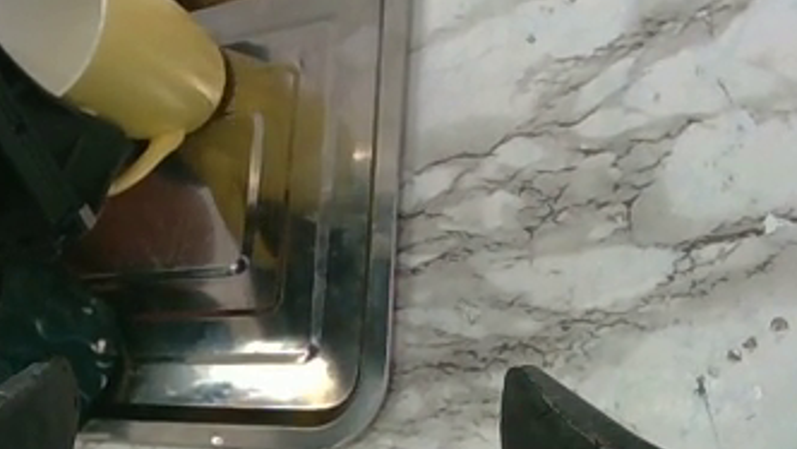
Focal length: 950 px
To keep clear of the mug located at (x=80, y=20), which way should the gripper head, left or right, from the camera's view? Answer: right
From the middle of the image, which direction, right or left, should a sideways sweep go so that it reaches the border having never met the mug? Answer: right
